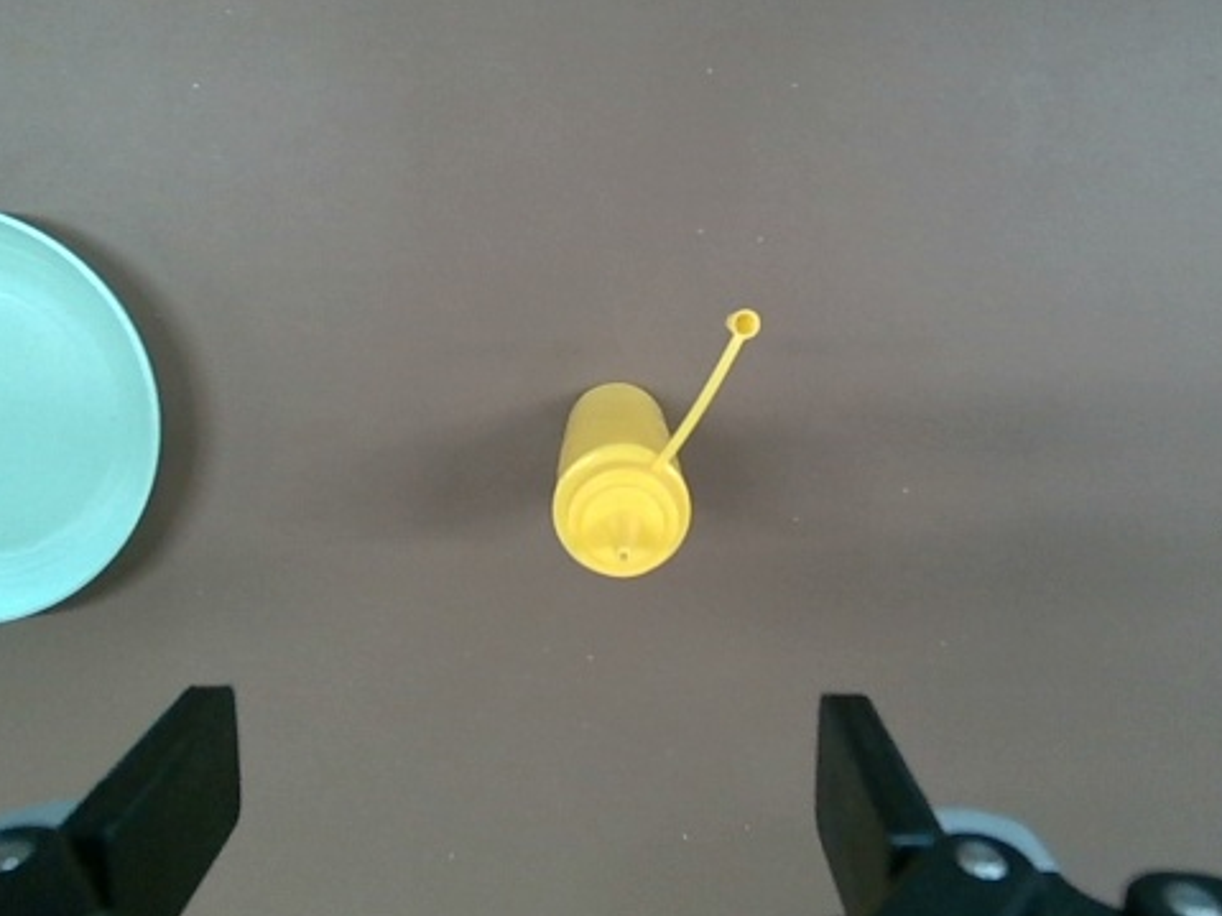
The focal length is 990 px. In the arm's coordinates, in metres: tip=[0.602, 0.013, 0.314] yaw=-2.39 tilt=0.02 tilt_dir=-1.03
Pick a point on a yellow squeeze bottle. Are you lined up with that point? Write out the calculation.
Yellow squeeze bottle: pixel (623, 506)
Going straight down, the gripper lands at: (565, 475)
Offset right in the image ~ 0.019 m
Offset up in the image ~ -0.007 m
Image right, in the arm's axes = (cos(yaw), sin(yaw)) = (cos(-2.39), sin(-2.39)) = (-0.731, -0.683)
Image up, in the arm's axes = (-sin(yaw), cos(yaw)) = (0.683, -0.731)
Move = offset right * image right + offset up * image up = 0.019 * (-0.731, -0.683) + (-0.007) * (0.683, -0.731) = (-0.019, -0.008) m
Target = tip + move = (0.602, 0.013) + (-0.019, -0.008) = (0.583, 0.005) m
Length of the move = sqrt((-0.019)**2 + (-0.008)**2) = 0.021 m
Lined up (within 0.02 m)? 0.021 >= 0.02, so no
